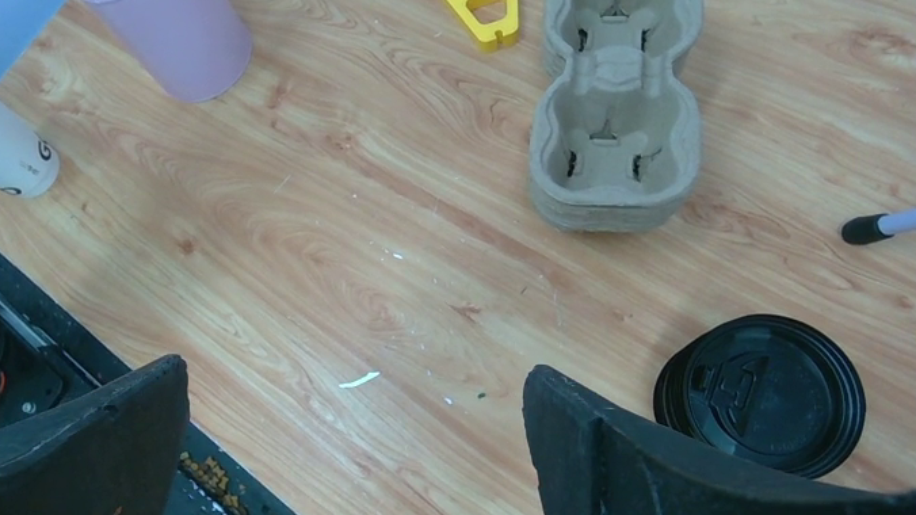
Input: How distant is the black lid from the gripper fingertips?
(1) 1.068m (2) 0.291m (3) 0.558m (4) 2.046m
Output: (2) 0.291m
